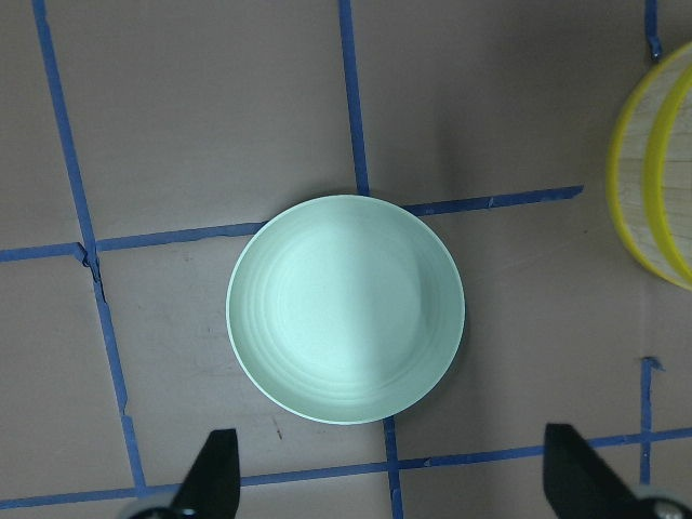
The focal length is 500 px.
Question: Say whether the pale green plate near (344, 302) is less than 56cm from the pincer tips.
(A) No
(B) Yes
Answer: B

